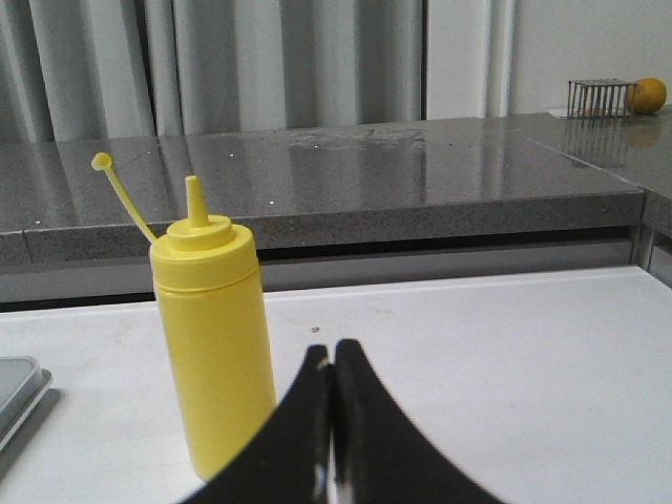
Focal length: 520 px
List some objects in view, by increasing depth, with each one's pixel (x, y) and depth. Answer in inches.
yellow squeeze bottle: [208, 290], 11.5 in
orange fruit: [650, 93], 41.2 in
black wire basket: [595, 98], 43.1 in
gray curtain: [70, 69], 44.5 in

